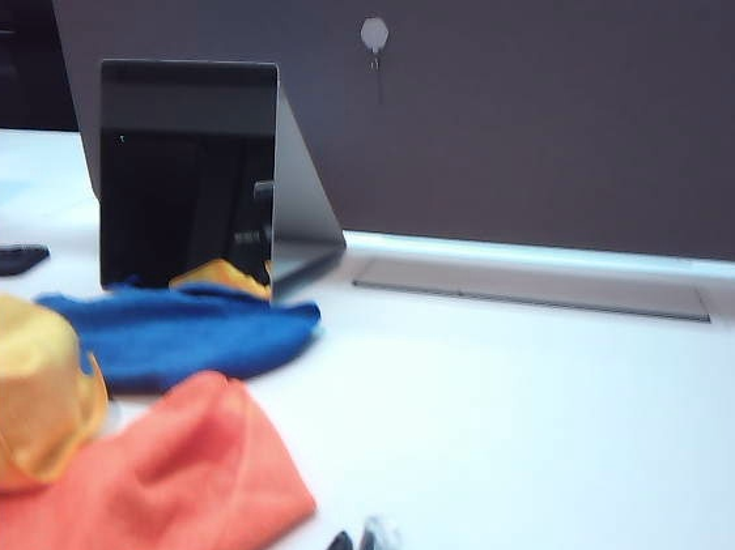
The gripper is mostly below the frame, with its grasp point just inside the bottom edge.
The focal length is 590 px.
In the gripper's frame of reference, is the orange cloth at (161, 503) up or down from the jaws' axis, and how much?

down by 16.2 centimeters

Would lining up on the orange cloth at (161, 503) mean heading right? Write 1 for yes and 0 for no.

0

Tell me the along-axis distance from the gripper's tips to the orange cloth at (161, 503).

14.5 centimeters

